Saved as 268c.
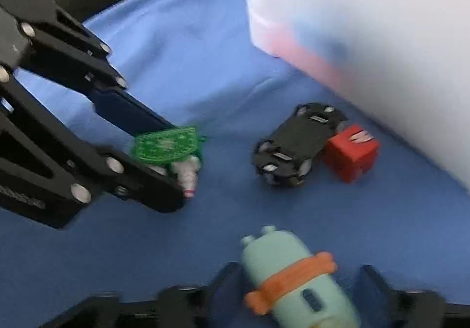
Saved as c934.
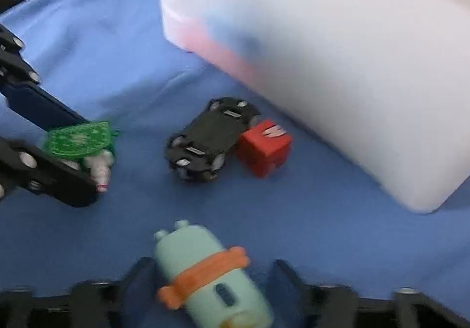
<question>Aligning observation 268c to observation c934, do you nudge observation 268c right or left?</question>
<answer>left</answer>
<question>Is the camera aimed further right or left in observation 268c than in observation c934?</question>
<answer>left</answer>
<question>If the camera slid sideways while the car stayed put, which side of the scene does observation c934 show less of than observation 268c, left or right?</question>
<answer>left</answer>
